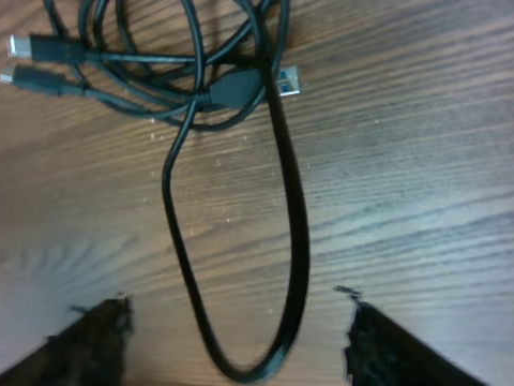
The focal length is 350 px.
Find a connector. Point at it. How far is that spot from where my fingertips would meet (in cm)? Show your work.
Where the fingertips would meet: at (242, 319), depth ≈ 9.5 cm
Connector: at (40, 80), depth ≈ 17.6 cm
Ahead = object depth - fingertip depth = 17.6 - 9.5 = 8.1 cm
Right of the fingertips ≈ -10.4 cm
Down from the fingertips ≈ -9.1 cm
Straight-line distance = sqrt(ahead^2 + right^2 + down^2) = sqrt(8.1^2 + (-10.4)^2 + (-9.1)^2) = 16.0 cm
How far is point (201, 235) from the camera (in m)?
0.248
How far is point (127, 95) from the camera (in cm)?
21.1
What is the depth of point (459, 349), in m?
0.226
